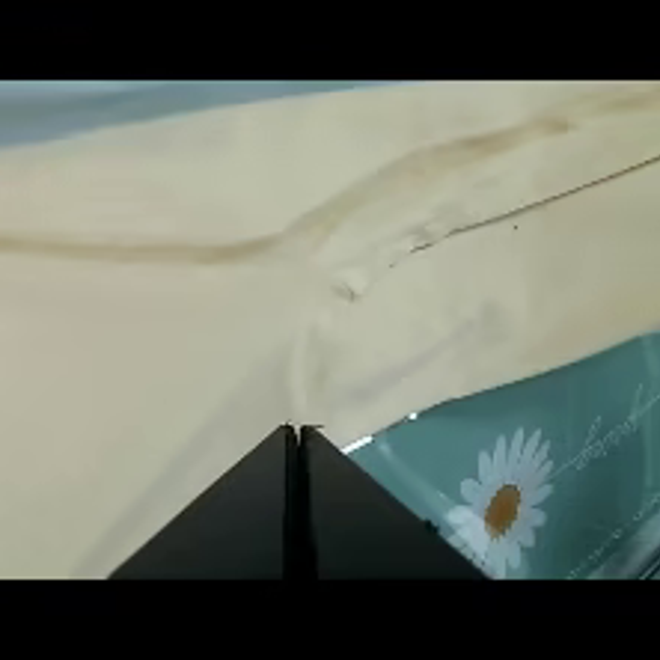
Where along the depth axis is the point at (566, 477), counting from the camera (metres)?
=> 0.549 m
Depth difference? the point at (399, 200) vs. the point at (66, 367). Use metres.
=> 0.099 m
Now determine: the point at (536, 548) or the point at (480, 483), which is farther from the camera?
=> the point at (536, 548)
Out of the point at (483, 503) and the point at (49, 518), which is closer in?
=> the point at (49, 518)
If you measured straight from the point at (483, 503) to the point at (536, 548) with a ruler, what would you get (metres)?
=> 0.097 m
